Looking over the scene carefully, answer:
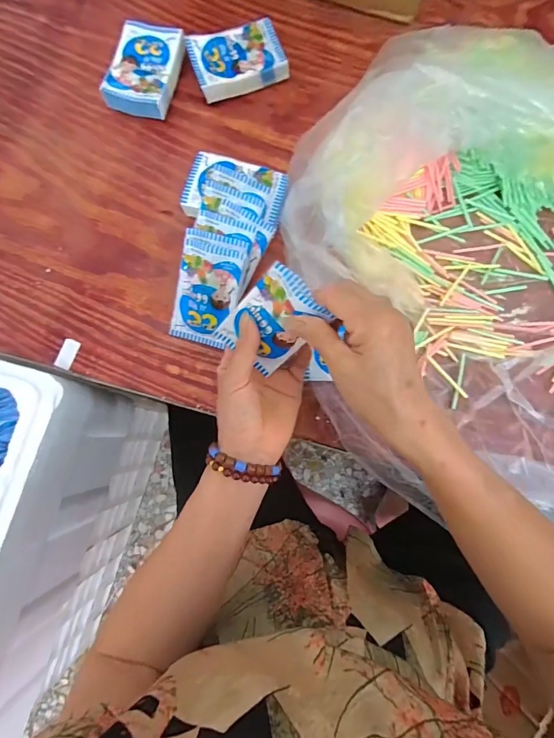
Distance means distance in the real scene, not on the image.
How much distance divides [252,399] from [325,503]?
1.168 feet

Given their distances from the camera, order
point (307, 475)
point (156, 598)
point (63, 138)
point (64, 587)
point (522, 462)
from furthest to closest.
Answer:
1. point (307, 475)
2. point (64, 587)
3. point (63, 138)
4. point (522, 462)
5. point (156, 598)

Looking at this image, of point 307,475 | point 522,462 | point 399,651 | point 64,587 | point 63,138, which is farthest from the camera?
point 307,475

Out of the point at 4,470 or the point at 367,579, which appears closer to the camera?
the point at 4,470

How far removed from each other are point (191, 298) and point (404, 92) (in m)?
0.275

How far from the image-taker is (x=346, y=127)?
34.1 centimetres

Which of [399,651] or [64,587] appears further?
[64,587]

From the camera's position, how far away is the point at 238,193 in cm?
40.4

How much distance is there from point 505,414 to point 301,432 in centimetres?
21.3

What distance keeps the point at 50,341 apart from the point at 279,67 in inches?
16.38

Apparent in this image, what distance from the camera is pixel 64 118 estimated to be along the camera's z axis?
463mm

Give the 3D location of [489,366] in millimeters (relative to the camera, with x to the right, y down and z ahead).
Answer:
(226, -3, 408)

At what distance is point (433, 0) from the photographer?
0.499 m

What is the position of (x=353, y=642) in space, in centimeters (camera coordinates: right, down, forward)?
(6.0, 21.6, 30.3)

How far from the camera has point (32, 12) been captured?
491mm

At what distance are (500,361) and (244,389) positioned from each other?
27.6cm

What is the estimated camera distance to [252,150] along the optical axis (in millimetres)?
463

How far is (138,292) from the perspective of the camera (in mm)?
431

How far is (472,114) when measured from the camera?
372 millimetres

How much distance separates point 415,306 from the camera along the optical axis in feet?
1.362

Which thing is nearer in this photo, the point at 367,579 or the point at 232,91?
the point at 367,579

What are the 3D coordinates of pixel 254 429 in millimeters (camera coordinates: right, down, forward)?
(-19, 52, 326)

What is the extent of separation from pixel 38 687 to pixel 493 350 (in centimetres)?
72.5
